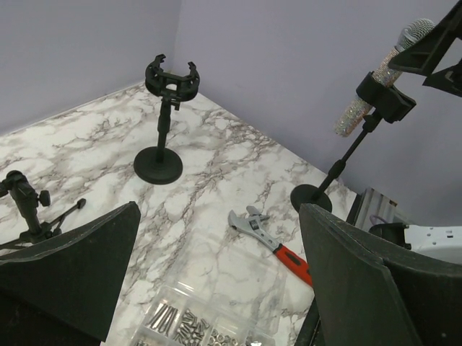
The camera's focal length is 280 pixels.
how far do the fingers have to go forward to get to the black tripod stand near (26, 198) 11.5 cm.
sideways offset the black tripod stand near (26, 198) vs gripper Left 24.4 cm.
